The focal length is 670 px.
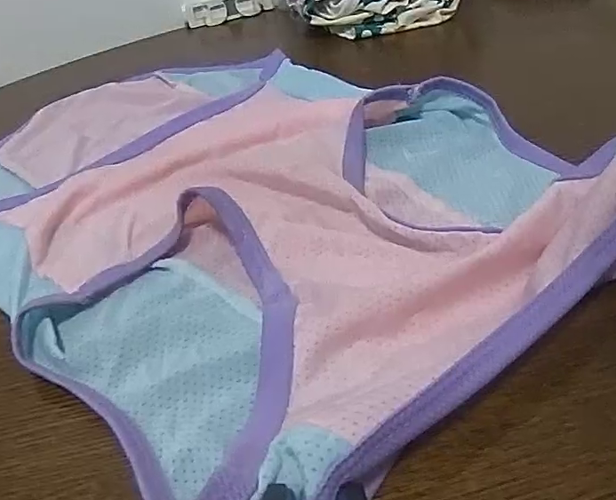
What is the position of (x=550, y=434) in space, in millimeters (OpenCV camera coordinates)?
(71, 53, 179)

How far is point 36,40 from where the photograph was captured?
0.743m

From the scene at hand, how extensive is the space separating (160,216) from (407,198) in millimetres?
121

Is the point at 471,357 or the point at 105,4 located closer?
the point at 471,357

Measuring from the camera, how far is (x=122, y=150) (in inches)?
16.11

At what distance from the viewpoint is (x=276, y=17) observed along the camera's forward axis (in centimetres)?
69.5

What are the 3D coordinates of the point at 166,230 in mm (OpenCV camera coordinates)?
(-66, -10, 307)

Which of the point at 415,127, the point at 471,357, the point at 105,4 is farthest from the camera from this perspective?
the point at 105,4

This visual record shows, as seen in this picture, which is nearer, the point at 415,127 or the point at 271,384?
the point at 271,384

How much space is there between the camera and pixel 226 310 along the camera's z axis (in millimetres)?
255

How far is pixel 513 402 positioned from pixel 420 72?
32.3 cm

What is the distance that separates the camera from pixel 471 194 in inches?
11.67

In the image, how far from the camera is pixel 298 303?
0.805 feet

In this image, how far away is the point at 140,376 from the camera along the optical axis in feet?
0.762

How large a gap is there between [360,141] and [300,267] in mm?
104

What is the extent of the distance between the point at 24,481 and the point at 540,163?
0.265m

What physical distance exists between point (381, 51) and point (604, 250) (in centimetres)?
34.4

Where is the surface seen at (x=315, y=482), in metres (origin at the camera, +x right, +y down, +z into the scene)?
(0.002, 0.059, 0.161)

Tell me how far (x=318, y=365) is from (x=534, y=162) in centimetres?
16.5

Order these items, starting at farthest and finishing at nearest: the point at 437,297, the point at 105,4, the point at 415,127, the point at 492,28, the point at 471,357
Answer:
the point at 105,4
the point at 492,28
the point at 415,127
the point at 437,297
the point at 471,357

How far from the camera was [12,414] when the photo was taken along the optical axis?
0.757 ft

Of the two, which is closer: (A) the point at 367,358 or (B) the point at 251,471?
(B) the point at 251,471

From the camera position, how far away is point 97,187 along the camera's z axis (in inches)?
14.48
